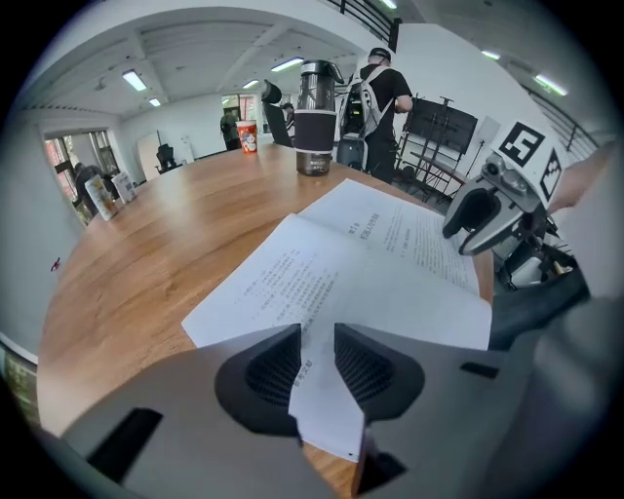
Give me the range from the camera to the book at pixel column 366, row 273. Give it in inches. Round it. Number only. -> 6
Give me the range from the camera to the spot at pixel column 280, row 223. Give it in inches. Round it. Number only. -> 8
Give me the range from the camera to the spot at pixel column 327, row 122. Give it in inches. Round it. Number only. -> 10
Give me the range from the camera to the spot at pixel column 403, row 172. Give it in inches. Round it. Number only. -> 102
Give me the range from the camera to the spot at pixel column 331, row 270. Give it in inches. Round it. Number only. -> 6
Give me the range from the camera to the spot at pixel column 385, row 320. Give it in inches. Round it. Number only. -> 4
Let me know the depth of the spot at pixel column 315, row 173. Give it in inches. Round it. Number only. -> 13
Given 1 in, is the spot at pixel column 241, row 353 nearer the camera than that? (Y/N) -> N.
